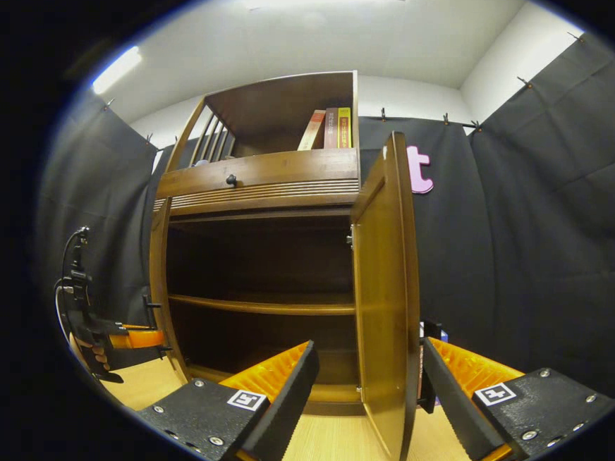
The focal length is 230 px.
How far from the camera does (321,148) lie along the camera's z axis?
2.334 ft

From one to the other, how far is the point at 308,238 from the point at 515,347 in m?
1.012

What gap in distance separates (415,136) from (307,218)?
0.966 metres

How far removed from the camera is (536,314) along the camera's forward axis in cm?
43.9

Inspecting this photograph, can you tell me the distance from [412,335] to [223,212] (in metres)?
0.486

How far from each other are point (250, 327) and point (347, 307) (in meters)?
0.613

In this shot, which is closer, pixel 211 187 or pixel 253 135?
pixel 211 187

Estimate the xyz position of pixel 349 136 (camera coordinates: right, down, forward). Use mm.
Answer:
(119, -344, 658)

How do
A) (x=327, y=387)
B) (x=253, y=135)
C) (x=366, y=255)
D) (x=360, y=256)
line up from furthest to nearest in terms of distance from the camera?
1. (x=253, y=135)
2. (x=327, y=387)
3. (x=360, y=256)
4. (x=366, y=255)

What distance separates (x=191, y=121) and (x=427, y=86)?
8.365ft

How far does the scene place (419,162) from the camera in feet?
3.223

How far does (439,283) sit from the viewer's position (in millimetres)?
823

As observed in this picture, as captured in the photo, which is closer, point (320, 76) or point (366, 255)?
point (366, 255)

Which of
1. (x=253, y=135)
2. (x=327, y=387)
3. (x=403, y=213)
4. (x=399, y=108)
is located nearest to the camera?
(x=403, y=213)

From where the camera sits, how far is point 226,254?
90.7 centimetres

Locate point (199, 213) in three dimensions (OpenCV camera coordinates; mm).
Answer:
(-271, -49, 515)

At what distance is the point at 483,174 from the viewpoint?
0.881 metres

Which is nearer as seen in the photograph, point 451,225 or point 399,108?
point 451,225

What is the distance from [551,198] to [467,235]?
0.451 meters

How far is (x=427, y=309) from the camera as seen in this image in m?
0.813

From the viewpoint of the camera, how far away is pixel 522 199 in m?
0.607

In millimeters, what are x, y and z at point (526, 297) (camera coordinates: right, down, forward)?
(820, 299, 520)

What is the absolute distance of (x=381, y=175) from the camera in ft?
0.668
